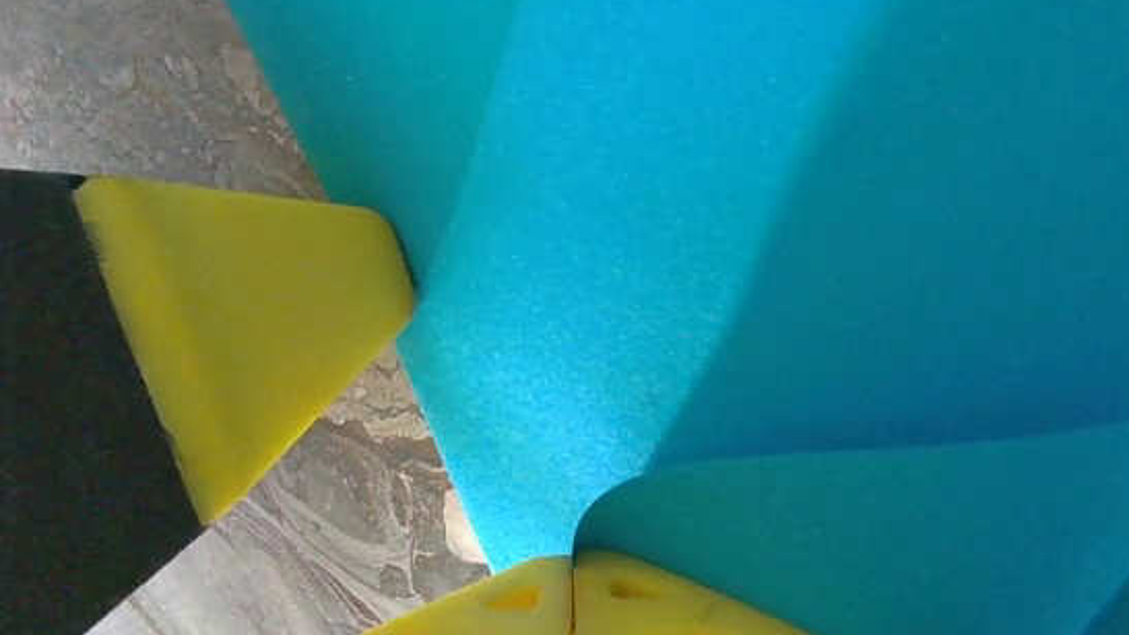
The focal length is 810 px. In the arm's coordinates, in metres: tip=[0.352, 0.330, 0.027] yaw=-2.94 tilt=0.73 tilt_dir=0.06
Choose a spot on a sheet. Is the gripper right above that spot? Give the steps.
Sheet: pixel (725, 124)
Going straight down, the gripper lands at: (613, 561)
Gap right in the image ≈ 0.014 m
Gap up in the image ≈ 0.054 m
Image right, in the arm's axes = (cos(yaw), sin(yaw)) = (cos(-2.94), sin(-2.94)) = (-0.980, -0.200)
Image up, in the arm's axes = (-sin(yaw), cos(yaw)) = (0.200, -0.980)
Move = gap right × image right + gap up × image up = 0.014 × (-0.980, -0.200) + 0.054 × (0.200, -0.980) = (-0.003, -0.056) m
Target = tip + move = (0.352, 0.330) + (-0.003, -0.056) = (0.349, 0.274) m
Length of the move = √((-0.003)² + (-0.056)²) = 0.056 m
Lined up (within 0.02 m)? 0.056 ≥ 0.02, so no
